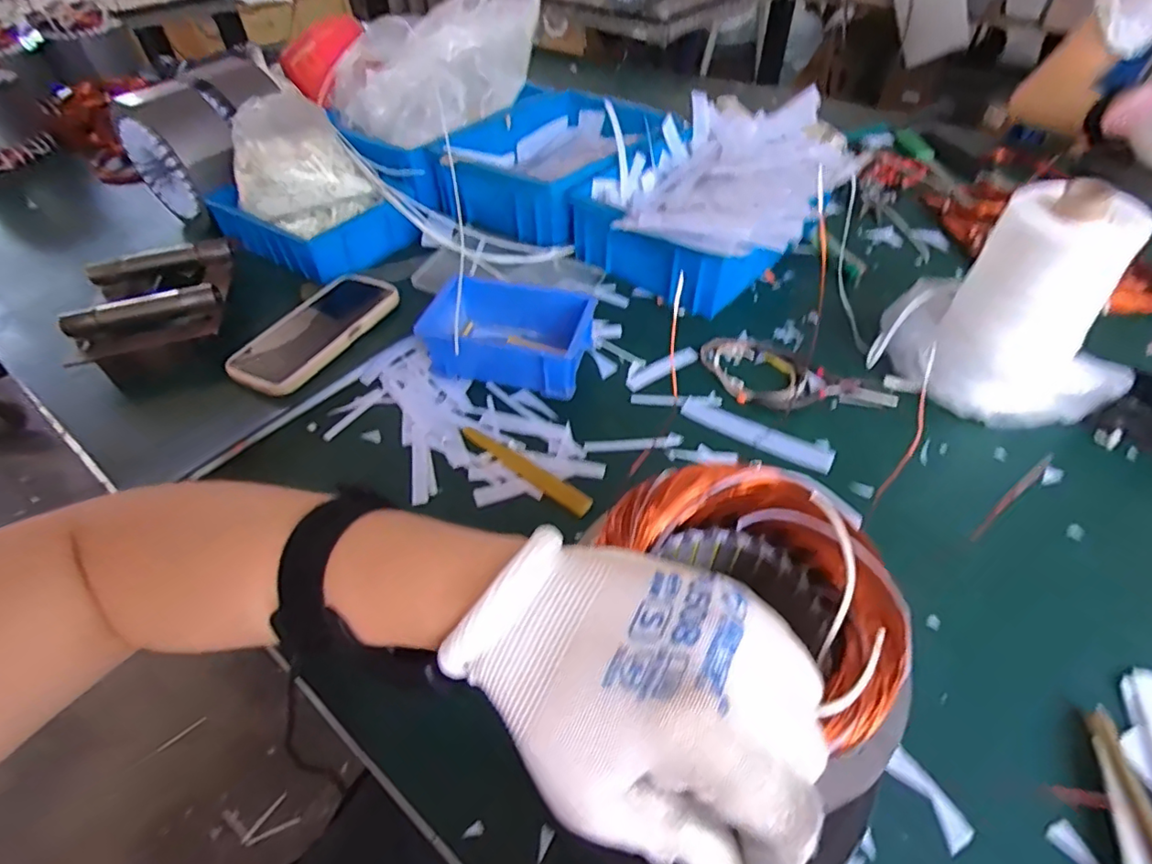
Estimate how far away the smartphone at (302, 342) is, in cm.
55.4
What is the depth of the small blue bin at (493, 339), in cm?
52.8
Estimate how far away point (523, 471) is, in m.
0.456
